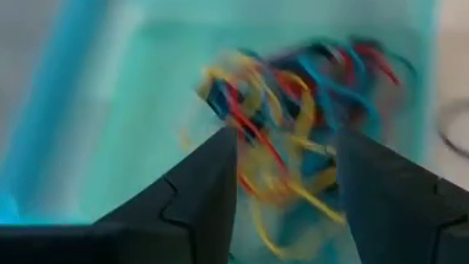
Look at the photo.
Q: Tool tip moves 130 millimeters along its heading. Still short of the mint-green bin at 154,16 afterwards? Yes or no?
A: yes
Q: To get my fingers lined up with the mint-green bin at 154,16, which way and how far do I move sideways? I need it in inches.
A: left 3.7 inches
